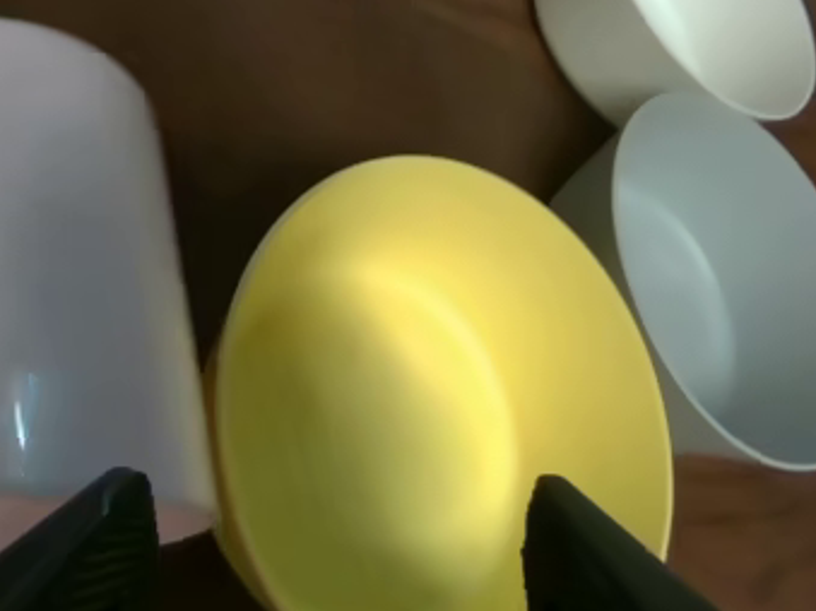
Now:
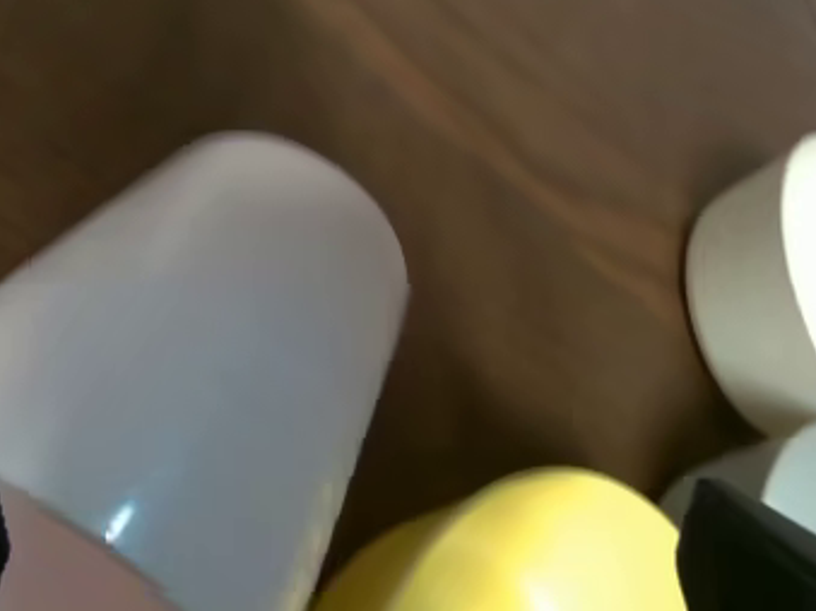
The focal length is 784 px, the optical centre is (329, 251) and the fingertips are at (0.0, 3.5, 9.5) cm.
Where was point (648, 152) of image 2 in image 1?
out of view
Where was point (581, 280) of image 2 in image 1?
[430, 33]
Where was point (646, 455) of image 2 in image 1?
[525, 178]
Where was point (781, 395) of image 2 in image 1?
[635, 90]
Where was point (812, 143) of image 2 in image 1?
out of view
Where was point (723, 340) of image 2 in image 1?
[577, 58]
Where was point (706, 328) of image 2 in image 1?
[562, 53]
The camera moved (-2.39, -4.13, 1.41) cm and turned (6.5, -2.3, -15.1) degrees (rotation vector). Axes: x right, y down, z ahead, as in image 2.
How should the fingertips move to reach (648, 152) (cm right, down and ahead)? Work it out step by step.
In image 1: out of view, so can't triangulate
Estimated depth ≈ 30.2 cm
Right of the camera = (x - centre x) * depth / focal length = (648 - 329) * 30.2 / 784 = 12.3 cm
Down from the camera = (y - centre y) * depth / focal length = (152 - 251) * 30.2 / 784 = -3.8 cm
Offset = (right, down, depth) - fingertips = (12.3, -3.8, 30.2) - (0.0, 3.5, 9.5) = (12.3, -7.3, 20.7) cm
Is that point where the fingertips would close? no
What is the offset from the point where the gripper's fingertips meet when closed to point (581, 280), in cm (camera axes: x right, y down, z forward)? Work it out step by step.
In image 1: (430, 33)
Lens distortion: small
With the camera's turn undone = (430, 33) rotated by (-6.5, 2.3, 15.1) degrees = (500, 161)
Disparity in y = 161 - 280 = -119 px
Pixels from centre = 161 - 251 = -90 px
Depth = (focal length * move down - pixels from centre * move ahead) / disparity = (784 * (-4.13) - (-90) * 1.41) / (-119) = (-3237.92 - (-126.9)) / (-119) = -3111.02 / (-119) = 26.1 cm
Right of the camera = (x - centre x) * depth / focal length = (581 - 329) * 26.1 / 784 = 8.4 cm
Down from the camera = (y - centre y) * depth / focal length = (280 - 251) * 26.1 / 784 = 1.0 cm
Offset = (right, down, depth) - fingertips = (8.4, 1.0, 26.1) - (0.0, 3.5, 9.5) = (8.4, -2.5, 16.6) cm
Is that point where the fingertips would close? no
